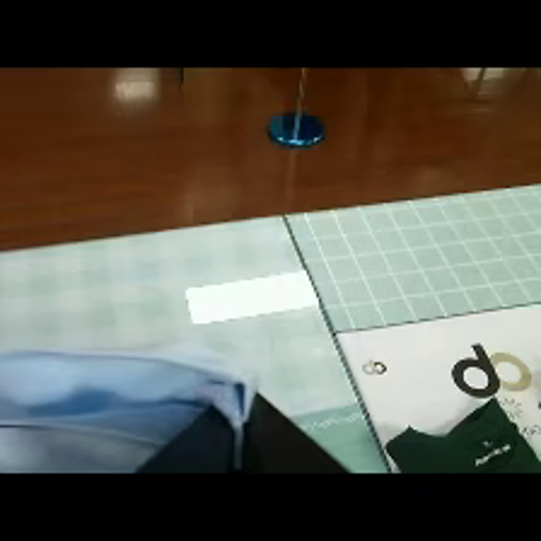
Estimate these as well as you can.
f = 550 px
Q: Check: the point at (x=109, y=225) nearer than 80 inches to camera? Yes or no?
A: Yes
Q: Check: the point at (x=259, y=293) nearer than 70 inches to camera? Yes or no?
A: Yes
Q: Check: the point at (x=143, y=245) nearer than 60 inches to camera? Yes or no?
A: Yes
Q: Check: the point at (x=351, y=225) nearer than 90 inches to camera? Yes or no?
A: Yes
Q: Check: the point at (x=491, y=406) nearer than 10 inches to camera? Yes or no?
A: No
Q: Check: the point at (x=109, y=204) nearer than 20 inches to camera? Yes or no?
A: No
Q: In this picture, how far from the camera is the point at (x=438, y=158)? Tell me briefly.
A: Around 44.2 inches.
